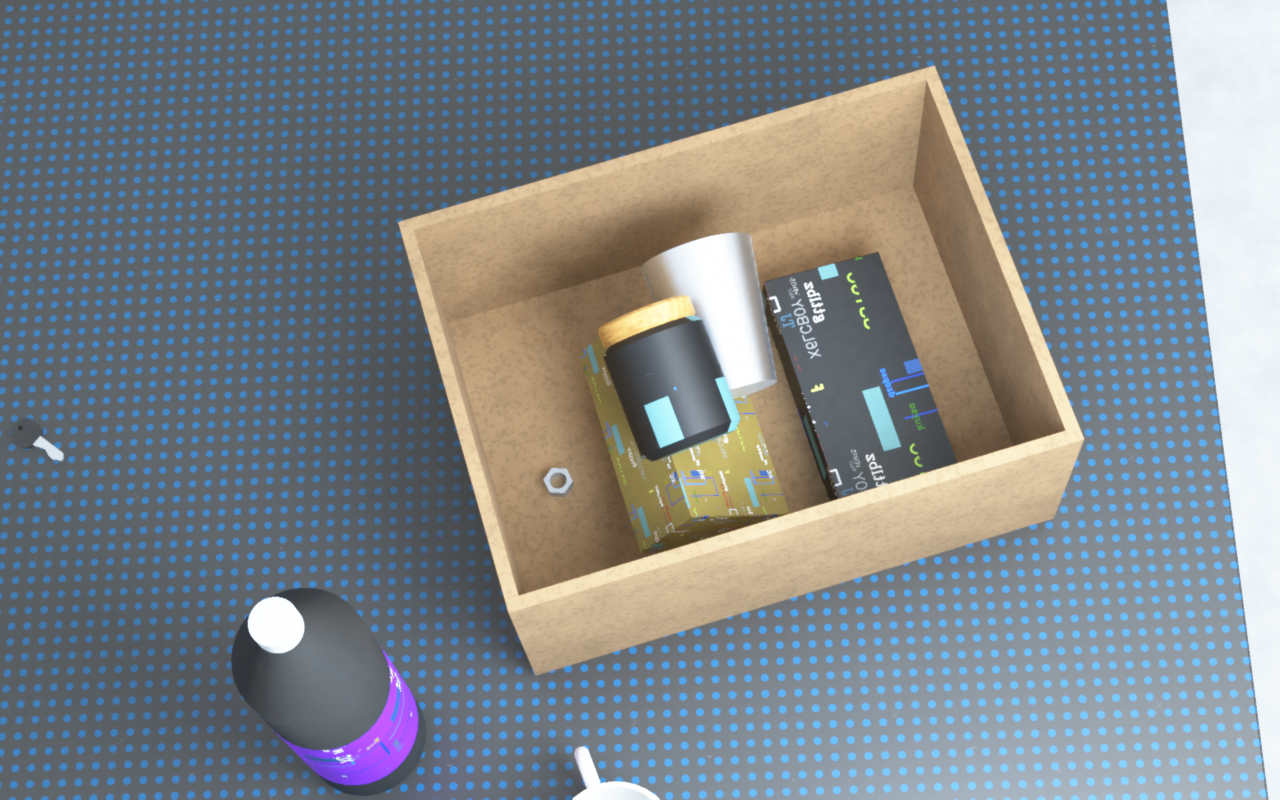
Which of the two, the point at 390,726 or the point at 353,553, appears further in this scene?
the point at 353,553

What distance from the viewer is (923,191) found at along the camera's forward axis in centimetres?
166.6

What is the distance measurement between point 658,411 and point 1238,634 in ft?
1.515

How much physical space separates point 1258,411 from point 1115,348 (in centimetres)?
82.8

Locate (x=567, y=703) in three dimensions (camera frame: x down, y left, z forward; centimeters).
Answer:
(22.1, 5.3, 156.8)

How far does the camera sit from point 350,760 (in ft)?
4.742

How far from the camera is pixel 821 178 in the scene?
1640 millimetres

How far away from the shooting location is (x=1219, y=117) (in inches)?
99.86

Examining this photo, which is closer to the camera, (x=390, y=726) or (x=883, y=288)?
(x=390, y=726)

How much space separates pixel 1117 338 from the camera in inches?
64.80

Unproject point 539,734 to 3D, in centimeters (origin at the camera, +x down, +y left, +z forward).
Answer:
(24.2, 7.3, 156.1)

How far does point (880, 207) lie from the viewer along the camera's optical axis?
1694 mm

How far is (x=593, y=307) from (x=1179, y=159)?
47.6cm

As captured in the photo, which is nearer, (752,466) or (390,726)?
(390,726)

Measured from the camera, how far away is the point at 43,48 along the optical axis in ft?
5.894

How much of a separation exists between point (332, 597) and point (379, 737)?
131mm

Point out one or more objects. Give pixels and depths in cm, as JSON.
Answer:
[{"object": "cup", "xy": [721, 303], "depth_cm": 151.7}, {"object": "box", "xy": [855, 376], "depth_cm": 159.9}]

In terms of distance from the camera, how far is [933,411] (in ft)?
5.216
